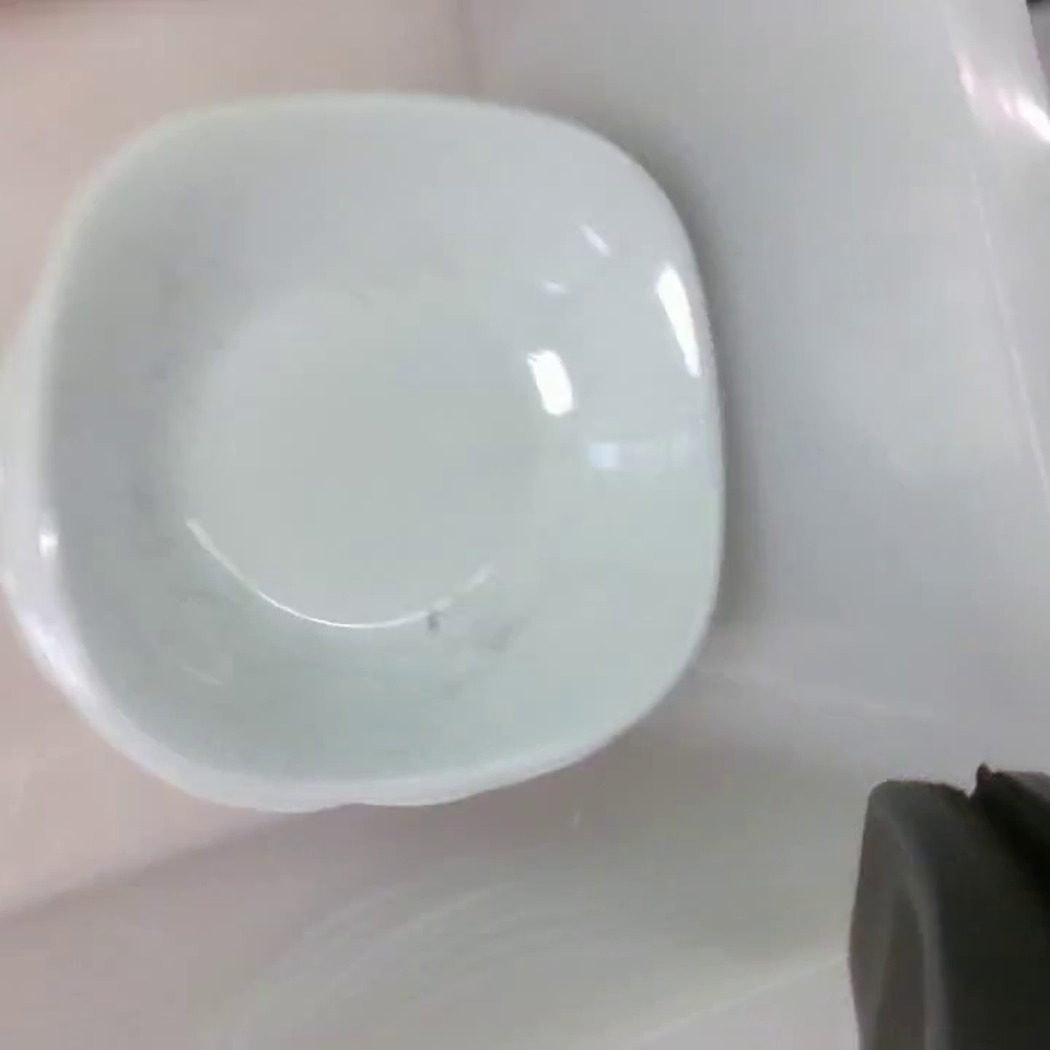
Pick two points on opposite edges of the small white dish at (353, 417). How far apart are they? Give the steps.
Physical span: about 12.8 cm
Opposite edges: (333, 97), (370, 802)
Apparent span = sqrt((370 - 333)^2 + (802 - 97)^2) = 706 px
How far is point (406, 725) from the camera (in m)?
0.267
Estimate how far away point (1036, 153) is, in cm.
19.6
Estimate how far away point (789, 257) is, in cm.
23.1
